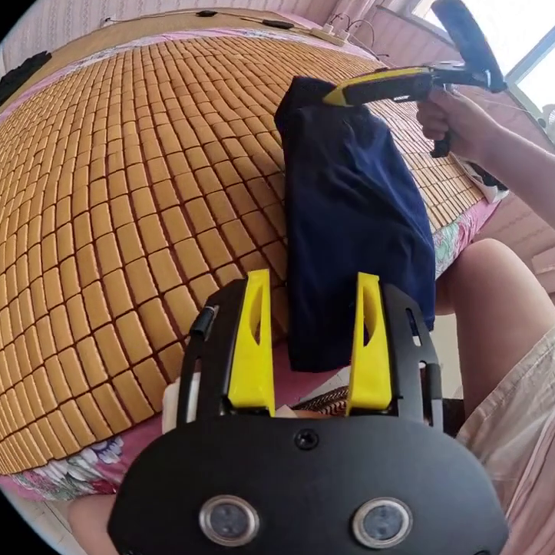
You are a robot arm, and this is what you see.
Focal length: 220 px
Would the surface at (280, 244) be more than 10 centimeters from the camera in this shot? yes
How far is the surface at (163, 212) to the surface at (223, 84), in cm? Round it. 30 centimeters
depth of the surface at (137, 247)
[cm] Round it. 18 centimeters
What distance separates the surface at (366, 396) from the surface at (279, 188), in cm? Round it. 22 centimeters
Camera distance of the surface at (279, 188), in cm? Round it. 23 centimeters
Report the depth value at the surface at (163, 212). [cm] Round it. 19 centimeters
